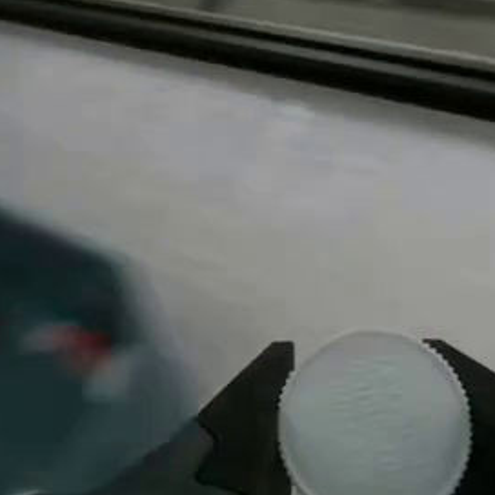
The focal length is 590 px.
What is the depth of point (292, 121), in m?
0.305
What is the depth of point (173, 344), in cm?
25.4
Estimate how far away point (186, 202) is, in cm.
29.4
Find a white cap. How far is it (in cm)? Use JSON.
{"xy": [373, 408], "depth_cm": 7.4}
